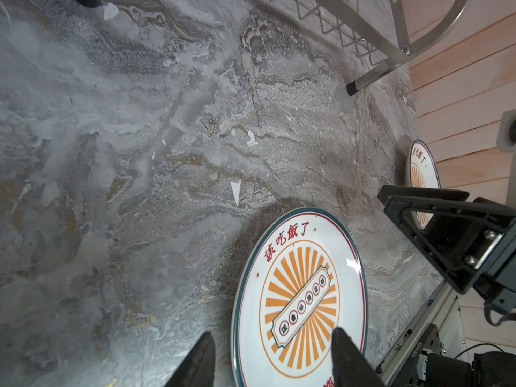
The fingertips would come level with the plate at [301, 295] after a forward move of 98 mm.
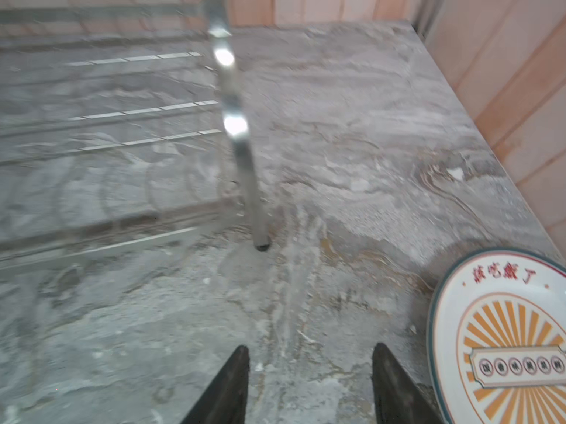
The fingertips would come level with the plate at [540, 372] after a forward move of 81 mm.
